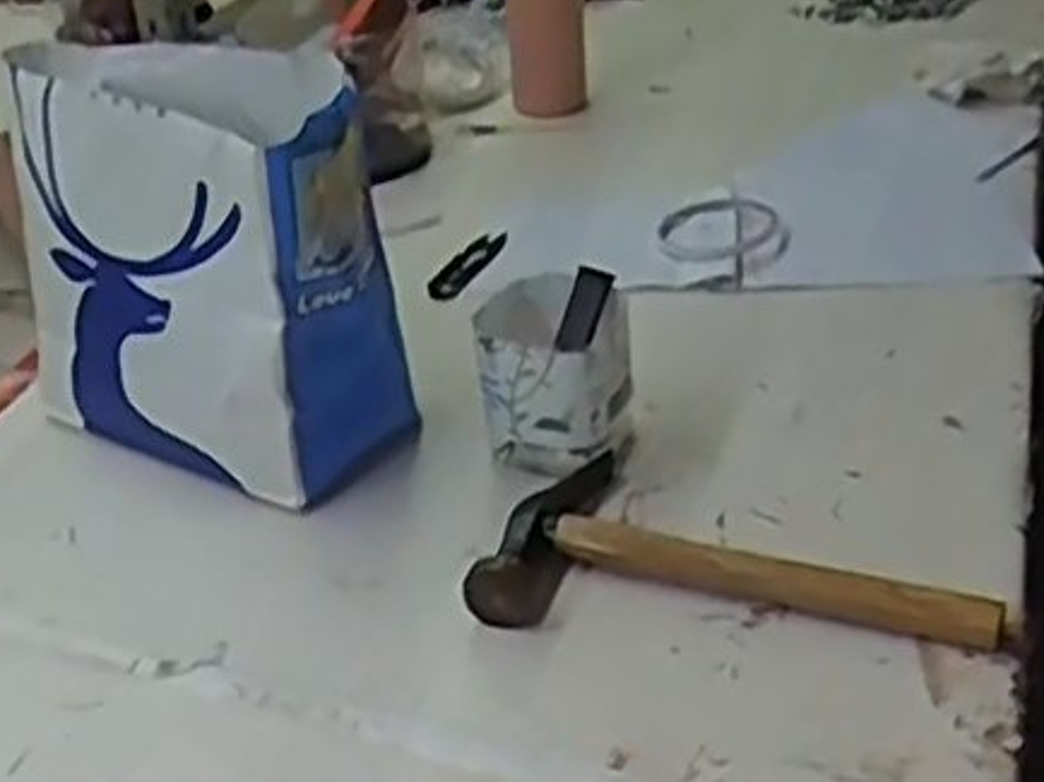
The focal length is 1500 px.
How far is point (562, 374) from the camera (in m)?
0.788
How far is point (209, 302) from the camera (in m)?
0.796
